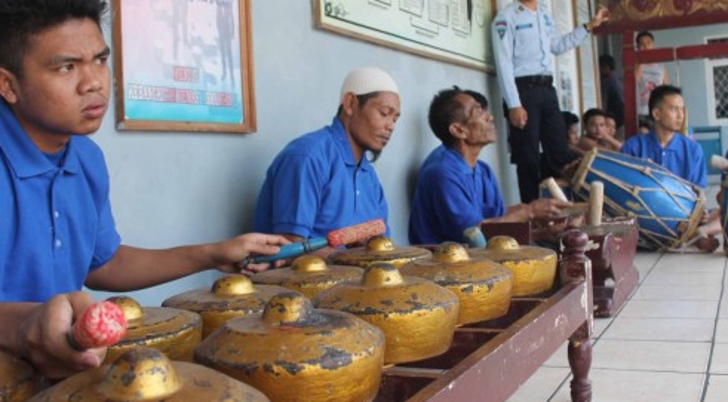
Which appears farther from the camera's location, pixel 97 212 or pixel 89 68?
pixel 97 212

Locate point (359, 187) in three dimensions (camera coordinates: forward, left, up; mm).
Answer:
(2759, 15, 48)

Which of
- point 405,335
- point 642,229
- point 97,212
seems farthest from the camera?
point 642,229

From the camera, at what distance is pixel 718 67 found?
13.0 m

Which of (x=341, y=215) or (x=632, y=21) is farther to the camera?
(x=632, y=21)

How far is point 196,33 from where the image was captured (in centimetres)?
235

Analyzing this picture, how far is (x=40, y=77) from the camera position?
1334 millimetres

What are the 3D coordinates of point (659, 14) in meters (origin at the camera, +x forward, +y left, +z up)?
(5.57, -2.14, 1.36)

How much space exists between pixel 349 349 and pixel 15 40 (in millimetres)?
823

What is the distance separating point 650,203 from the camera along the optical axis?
4410 mm

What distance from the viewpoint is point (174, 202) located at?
229cm

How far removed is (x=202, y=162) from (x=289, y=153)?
289 mm

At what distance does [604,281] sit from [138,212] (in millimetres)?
1835

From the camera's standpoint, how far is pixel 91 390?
735 mm

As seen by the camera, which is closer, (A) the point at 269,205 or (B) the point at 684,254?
(A) the point at 269,205

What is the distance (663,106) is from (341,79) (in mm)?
2636

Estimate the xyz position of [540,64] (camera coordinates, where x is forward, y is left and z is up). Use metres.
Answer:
(4.97, -1.14, 0.88)

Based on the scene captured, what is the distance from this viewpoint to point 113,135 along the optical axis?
6.82 feet

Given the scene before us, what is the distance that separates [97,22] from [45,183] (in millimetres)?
308

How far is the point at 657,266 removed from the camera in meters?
4.18

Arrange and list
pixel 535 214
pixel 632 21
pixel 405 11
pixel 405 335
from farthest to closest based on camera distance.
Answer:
pixel 632 21
pixel 405 11
pixel 535 214
pixel 405 335

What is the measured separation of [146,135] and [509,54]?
3.15 metres

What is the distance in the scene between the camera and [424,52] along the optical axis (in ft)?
12.9
